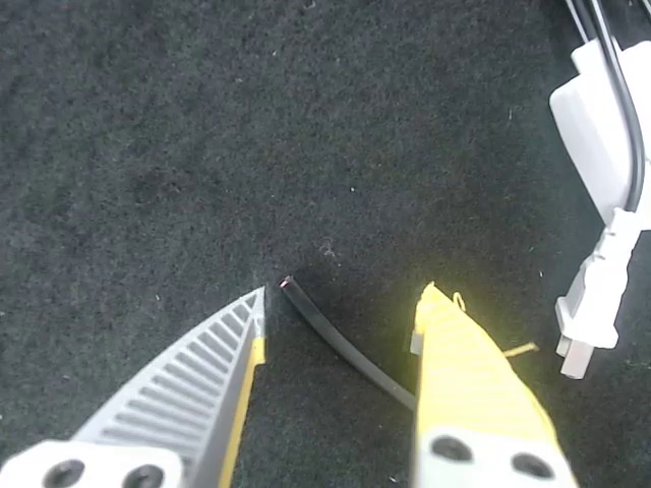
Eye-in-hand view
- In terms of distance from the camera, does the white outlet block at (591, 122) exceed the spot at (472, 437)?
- yes
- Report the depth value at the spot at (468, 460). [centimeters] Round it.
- 7 centimetres
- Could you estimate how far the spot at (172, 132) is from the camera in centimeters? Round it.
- 13 centimetres
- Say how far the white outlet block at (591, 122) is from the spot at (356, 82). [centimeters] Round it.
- 7 centimetres
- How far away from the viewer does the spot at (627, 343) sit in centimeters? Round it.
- 15 centimetres
